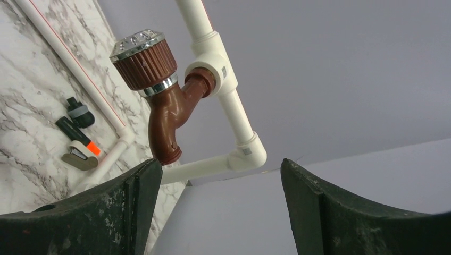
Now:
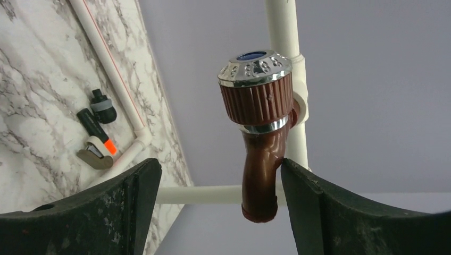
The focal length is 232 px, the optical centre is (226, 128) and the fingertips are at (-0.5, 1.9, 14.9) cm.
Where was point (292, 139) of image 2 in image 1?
[227, 106]
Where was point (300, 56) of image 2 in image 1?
[214, 32]
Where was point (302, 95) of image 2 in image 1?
[214, 64]
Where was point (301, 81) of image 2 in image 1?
[217, 54]
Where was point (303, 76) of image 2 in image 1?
[219, 49]
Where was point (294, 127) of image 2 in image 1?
[224, 95]
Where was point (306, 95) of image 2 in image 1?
[225, 66]
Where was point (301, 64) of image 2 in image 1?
[215, 39]
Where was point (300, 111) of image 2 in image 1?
[215, 79]
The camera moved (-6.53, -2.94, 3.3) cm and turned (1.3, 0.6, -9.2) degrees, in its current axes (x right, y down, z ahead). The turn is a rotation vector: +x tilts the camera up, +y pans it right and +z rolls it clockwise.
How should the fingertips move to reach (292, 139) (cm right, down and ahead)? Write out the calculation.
Same point in image 1: (227, 106)
Lens distortion: small
Without the rotation = (227, 106) rotated by (-1.3, -0.6, 9.2) degrees = (228, 112)
Disparity in x = 228 − 292 = -64 px
Pixels from centre = 228 − 226 = 2 px
Depth = (focal length × move right − pixels from centre × move ahead) / disparity = (232 × (-6.53) − 2 × 3.3) / (-64) = (-1514.96 − 6.6) / (-64) = -1521.56 / (-64) = 23.8 cm
Right of the camera = (x − centre x) × depth / focal length = (292 − 226) × 23.8 / 232 = 6.8 cm
Down from the camera = (y − centre y) × depth / focal length = (139 − 128) × 23.8 / 232 = 1.1 cm
From the fingertips = (right, down, depth) − fingertips = (6.8, 1.1, 23.8) − (-0.5, 1.9, 14.9) = (7.3, -0.8, 8.9) cm
Between the fingers? no
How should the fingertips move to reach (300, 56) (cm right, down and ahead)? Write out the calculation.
Same point in image 1: (214, 32)
Lens distortion: small
Without the rotation = (214, 32) rotated by (-1.3, -0.6, 9.2) degrees = (227, 37)
Disparity in x = 227 − 300 = -73 px
Pixels from centre = 227 − 226 = 1 px
Depth = (focal length × move right − pixels from centre × move ahead) / disparity = (232 × (-6.53) − 1 × 3.3) / (-73) = (-1514.96 − 3.3) / (-73) = -1518.26 / (-73) = 20.8 cm
Right of the camera = (x − centre x) × depth / focal length = (300 − 226) × 20.8 / 232 = 6.6 cm
Down from the camera = (y − centre y) × depth / focal length = (56 − 128) × 20.8 / 232 = -6.5 cm
From the fingertips = (right, down, depth) − fingertips = (6.6, -6.5, 20.8) − (-0.5, 1.9, 14.9) = (7.1, -8.4, 5.9) cm
Between the fingers? no
